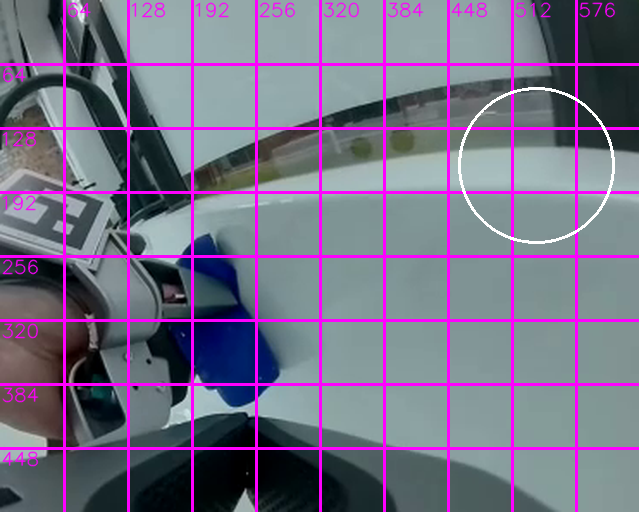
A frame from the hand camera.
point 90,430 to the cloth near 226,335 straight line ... 12 centimetres
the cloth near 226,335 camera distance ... 18 centimetres
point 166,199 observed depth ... 31 centimetres
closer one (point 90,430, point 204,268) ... Point 90,430
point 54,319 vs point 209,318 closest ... Point 54,319
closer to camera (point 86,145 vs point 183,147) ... Point 183,147
